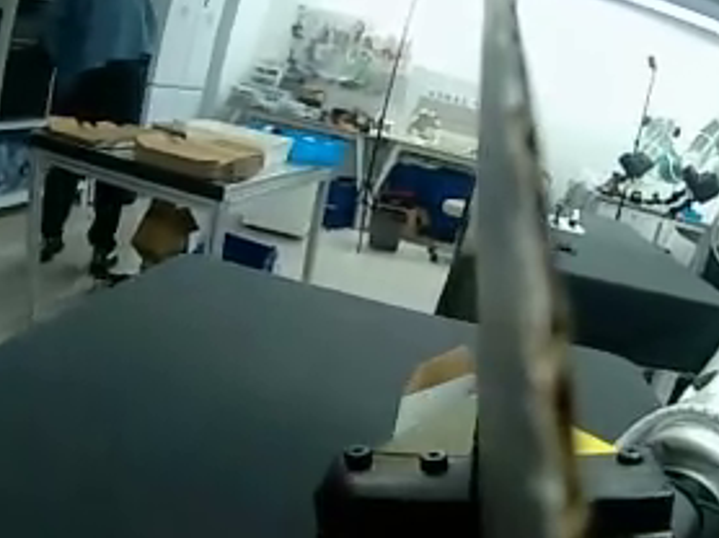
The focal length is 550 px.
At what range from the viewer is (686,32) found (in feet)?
13.146

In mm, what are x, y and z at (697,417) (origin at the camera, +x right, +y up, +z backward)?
(206, -101, -288)

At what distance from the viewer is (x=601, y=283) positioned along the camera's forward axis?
1127 millimetres

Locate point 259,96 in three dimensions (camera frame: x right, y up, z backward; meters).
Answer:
(-0.882, 1.405, -4.378)

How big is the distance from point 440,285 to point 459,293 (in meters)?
2.128

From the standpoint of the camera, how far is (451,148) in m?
4.394

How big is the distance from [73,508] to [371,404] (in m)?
0.301

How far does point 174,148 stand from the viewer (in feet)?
4.626

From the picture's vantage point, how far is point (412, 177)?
423.8 centimetres

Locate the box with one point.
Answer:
[518,89]

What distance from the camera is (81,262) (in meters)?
2.482

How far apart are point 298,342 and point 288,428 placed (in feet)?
0.569

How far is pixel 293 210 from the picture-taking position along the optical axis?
151.57 inches

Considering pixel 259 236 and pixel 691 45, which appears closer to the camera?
pixel 259 236

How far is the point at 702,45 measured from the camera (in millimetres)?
3997

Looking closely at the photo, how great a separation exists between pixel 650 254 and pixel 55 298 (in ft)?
7.582

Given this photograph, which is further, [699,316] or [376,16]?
[376,16]

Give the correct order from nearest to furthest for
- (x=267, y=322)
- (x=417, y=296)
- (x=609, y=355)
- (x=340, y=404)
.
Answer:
(x=340, y=404), (x=267, y=322), (x=609, y=355), (x=417, y=296)
